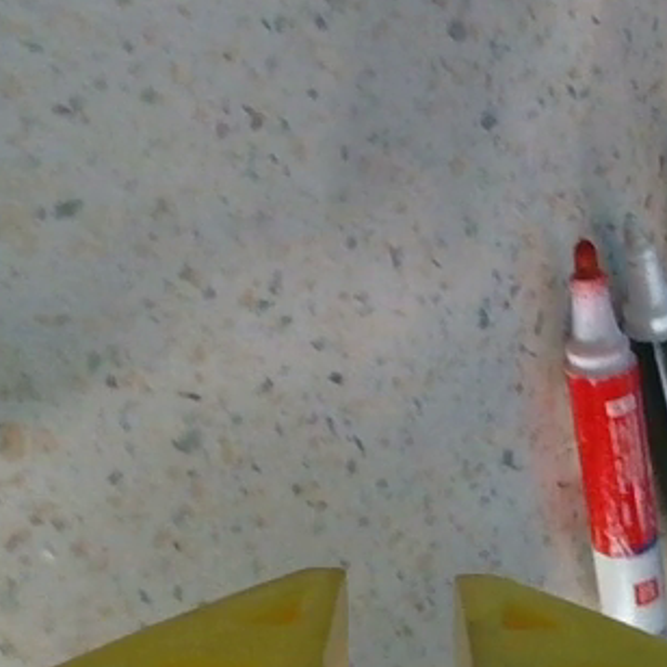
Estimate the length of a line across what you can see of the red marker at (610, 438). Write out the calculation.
True size ≈ 1.4 cm
Endpoints: (577, 444), (643, 434)
Apparent size = √((643 − 577)² + (444 − 434)²) = 67 px
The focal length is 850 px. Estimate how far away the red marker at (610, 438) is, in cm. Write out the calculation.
Depth = focal length × true size / apparent size = 850 × 1.4 / 67 = 17.8 cm
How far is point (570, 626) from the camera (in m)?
0.076
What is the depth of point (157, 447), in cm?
12.4
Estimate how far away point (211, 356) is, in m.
0.127
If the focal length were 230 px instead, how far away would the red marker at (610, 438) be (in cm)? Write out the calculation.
Depth = focal length × true size / apparent size = 230 × 1.4 / 67 = 4.8 cm
